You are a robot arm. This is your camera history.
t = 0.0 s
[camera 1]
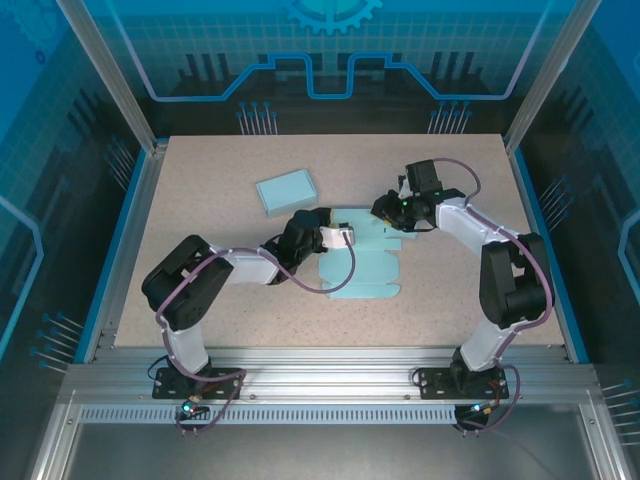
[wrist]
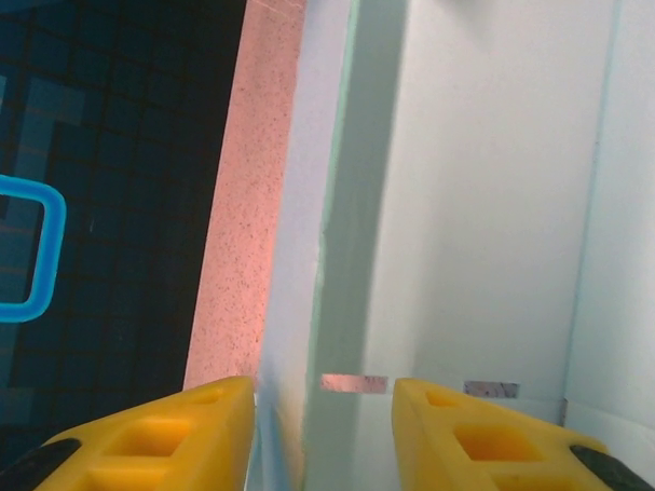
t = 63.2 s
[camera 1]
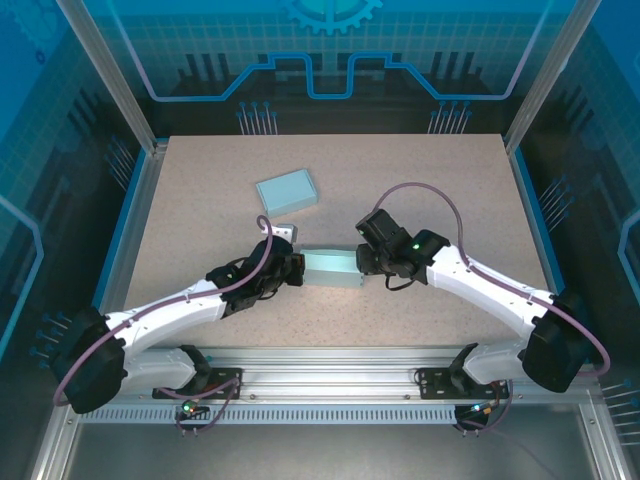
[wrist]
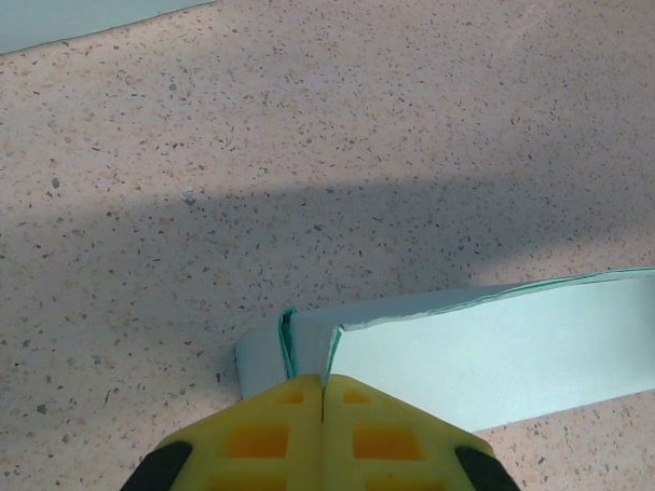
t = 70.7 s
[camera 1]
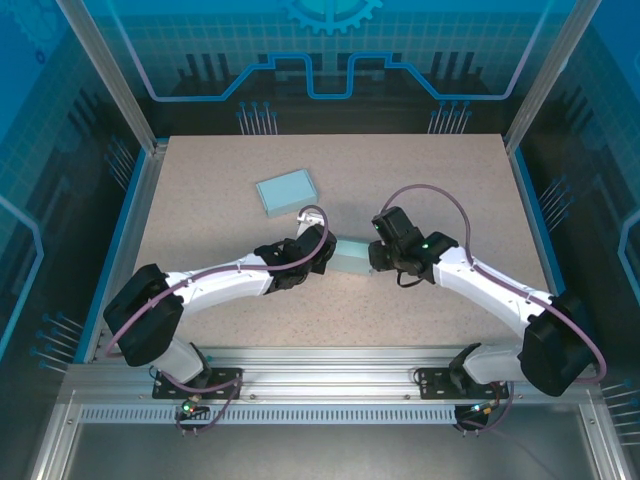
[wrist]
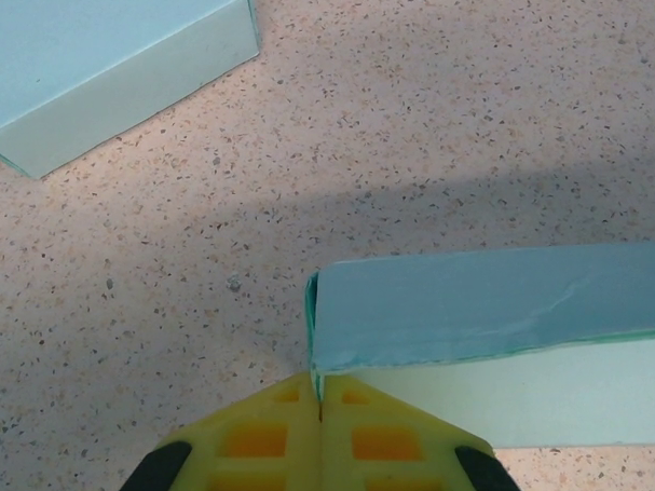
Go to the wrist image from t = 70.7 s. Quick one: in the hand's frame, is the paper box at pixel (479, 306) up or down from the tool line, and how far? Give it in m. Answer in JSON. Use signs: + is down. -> {"down_m": -0.021}
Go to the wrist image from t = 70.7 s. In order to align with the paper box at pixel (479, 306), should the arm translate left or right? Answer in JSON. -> {"answer": "right"}
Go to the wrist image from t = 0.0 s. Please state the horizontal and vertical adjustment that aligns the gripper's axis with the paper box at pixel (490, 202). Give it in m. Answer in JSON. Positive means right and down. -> {"right_m": 0.048, "down_m": -0.028}
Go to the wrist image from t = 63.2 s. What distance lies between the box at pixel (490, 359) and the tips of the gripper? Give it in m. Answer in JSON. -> {"answer_m": 0.059}
